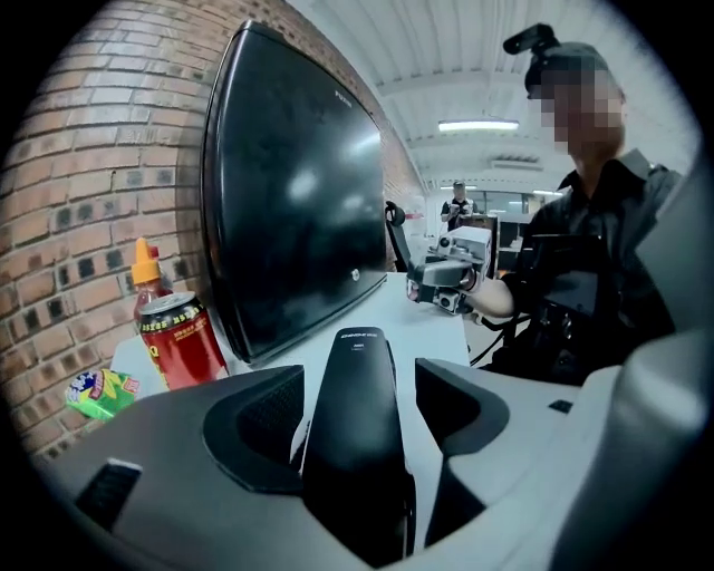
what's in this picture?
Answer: a fisheye view past a gripper of a white table with a big black glossy screen, a red can, a bottle and a green packet, with a person in dark clothes on the right.
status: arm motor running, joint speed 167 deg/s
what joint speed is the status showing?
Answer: the joint speed is 167 deg/s.
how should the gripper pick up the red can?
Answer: close gently around its sides and keep it upright, without squeezing hard enough to dent it.
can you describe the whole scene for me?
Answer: a white table stands by a brick wall, with a large black glossy screen, a red can, a bottle with an orange top and a green packet on or near it. on the right a person in a dark shirt and cap, with a blurred face, has a grey device at their hand. another person stands further back in a room with a white ceiling and strip lights.
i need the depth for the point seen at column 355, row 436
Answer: roughly 6.5 cm
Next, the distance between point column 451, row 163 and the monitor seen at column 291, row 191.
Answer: roughly 439.6 cm
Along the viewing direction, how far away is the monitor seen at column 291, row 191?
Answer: roughly 18.6 cm
